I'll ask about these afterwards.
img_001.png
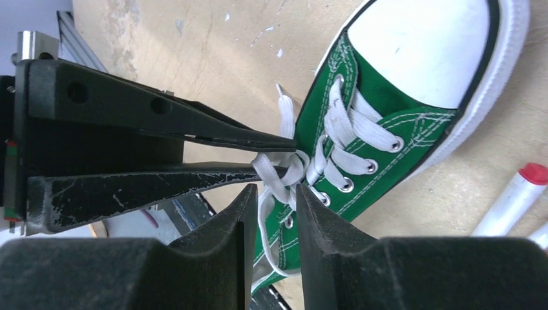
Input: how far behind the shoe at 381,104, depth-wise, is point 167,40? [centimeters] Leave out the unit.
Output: 18.9
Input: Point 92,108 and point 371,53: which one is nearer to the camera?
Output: point 92,108
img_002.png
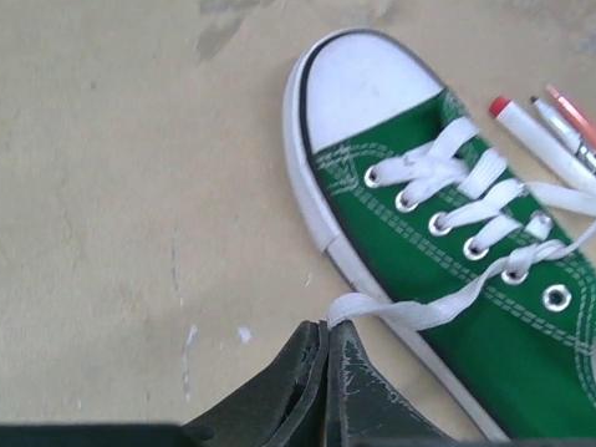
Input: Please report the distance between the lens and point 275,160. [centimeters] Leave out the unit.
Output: 26.1
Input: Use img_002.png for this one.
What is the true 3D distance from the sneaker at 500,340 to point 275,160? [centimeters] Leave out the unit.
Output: 13.3
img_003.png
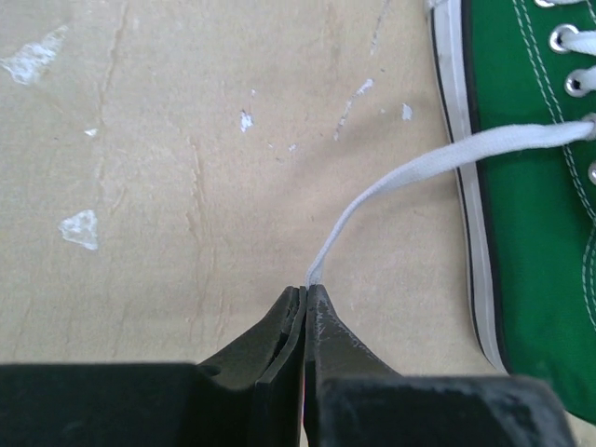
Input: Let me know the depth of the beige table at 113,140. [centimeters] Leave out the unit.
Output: 17.3
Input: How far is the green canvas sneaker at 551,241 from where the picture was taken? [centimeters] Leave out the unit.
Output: 15.0
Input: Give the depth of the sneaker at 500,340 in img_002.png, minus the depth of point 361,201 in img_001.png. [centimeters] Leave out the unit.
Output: 3.0
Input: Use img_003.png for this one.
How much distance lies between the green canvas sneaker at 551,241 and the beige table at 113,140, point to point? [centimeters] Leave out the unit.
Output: 18.3
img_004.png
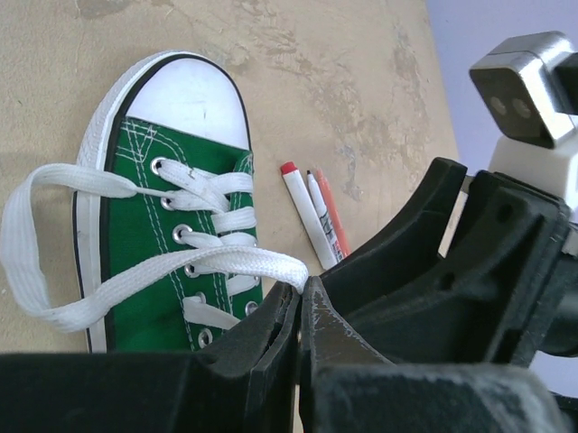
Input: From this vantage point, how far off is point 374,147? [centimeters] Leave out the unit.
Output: 42.3
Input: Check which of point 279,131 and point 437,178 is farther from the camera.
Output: point 279,131
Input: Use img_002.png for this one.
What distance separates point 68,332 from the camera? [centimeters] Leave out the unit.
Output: 22.2
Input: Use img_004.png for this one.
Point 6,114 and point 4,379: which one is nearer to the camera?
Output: point 4,379
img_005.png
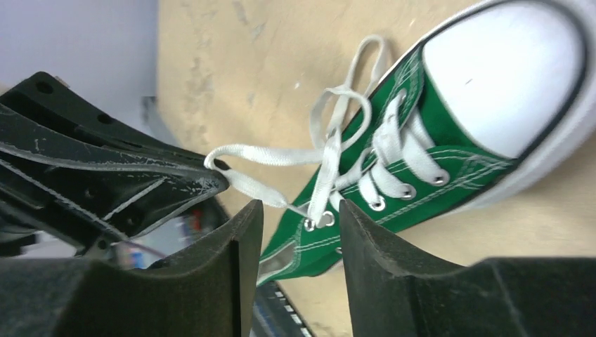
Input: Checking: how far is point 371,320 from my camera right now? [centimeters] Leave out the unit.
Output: 8.1
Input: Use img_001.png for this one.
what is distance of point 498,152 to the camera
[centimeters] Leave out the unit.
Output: 14.9
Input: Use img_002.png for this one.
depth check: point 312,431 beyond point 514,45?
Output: No
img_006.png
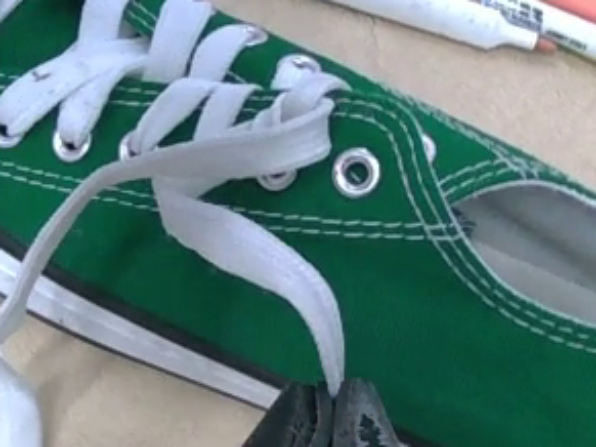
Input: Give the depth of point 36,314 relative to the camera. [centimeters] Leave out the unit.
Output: 21.5
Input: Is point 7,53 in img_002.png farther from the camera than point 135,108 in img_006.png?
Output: Yes
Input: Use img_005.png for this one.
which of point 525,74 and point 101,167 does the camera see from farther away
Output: point 101,167
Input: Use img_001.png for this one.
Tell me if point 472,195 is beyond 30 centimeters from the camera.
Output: No
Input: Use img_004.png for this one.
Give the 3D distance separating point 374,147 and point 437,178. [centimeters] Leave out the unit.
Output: 24.6
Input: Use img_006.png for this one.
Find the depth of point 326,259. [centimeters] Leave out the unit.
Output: 17.8
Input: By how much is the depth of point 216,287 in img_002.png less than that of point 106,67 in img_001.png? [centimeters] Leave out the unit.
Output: 25.0
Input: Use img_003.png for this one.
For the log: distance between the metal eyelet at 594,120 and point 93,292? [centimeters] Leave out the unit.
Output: 21.0
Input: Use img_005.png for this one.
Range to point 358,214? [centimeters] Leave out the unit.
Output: 11.8
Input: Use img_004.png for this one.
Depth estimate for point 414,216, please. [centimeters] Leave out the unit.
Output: 18.3
